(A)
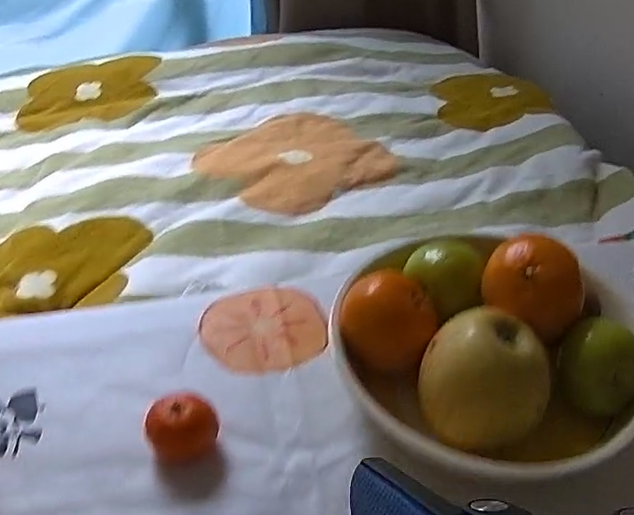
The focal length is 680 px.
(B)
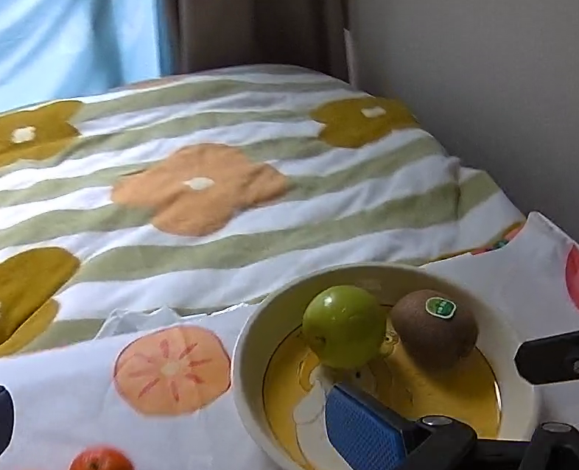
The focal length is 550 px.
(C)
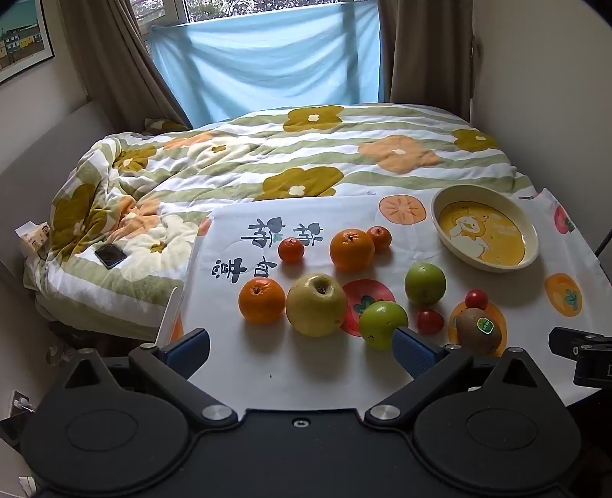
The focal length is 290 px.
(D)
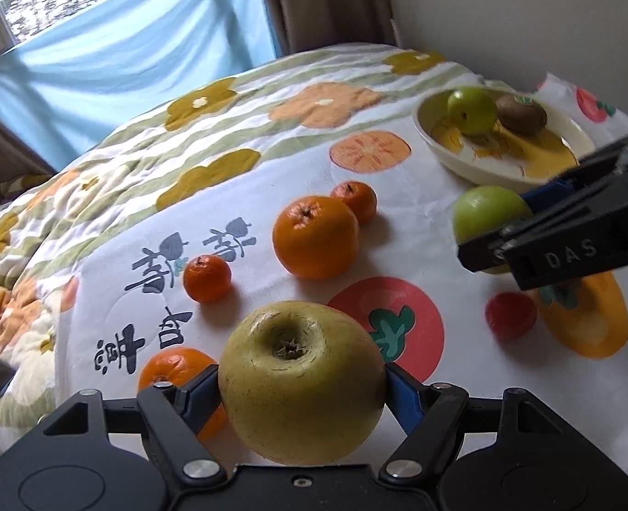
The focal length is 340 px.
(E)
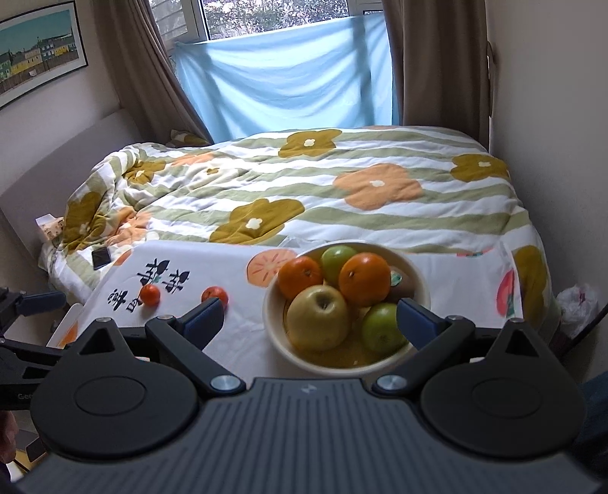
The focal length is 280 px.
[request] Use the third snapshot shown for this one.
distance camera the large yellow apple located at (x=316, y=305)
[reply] The large yellow apple located at (x=316, y=305) sits about 30.1 cm away.
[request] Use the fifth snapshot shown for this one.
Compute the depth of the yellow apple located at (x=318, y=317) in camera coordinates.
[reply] The yellow apple located at (x=318, y=317) sits about 28.4 cm away.
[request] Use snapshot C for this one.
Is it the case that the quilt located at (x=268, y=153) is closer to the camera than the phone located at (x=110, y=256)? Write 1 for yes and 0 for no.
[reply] 0
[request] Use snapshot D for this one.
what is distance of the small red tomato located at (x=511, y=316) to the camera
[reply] That's 17.7 cm.
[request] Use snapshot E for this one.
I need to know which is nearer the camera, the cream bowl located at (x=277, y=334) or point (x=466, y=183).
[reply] The cream bowl located at (x=277, y=334) is closer.
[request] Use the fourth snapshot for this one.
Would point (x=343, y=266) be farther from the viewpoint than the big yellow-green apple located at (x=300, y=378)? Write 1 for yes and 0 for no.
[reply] 1
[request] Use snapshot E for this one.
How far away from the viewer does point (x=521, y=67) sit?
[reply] Around 71.2 cm.
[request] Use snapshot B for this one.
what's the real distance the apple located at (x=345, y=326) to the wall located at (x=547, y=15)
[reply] Just about 84.0 cm.
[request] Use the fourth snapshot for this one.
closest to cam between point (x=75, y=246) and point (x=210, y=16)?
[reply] Point (x=75, y=246) is in front.
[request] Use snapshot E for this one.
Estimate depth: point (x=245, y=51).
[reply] It's 138.8 cm away.
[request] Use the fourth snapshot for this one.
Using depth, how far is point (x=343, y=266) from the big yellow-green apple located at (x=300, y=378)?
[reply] About 13.6 cm apart.
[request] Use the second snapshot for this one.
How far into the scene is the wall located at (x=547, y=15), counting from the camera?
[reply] Estimated at 88.1 cm.
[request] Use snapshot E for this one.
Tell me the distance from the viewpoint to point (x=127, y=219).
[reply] Around 105.6 cm.
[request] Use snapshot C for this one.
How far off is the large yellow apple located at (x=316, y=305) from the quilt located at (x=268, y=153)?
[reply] That's roughly 90.1 cm.
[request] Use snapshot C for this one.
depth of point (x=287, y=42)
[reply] The camera is 123.2 cm from point (x=287, y=42).
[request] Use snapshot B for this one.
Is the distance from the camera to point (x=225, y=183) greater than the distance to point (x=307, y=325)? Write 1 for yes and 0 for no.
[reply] 1
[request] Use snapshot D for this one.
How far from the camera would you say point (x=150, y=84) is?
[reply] It's 127.7 cm away.
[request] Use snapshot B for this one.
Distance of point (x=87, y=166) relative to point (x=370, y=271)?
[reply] Just about 73.3 cm.
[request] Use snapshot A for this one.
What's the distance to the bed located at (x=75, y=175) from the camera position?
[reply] Somewhere near 97.5 cm.
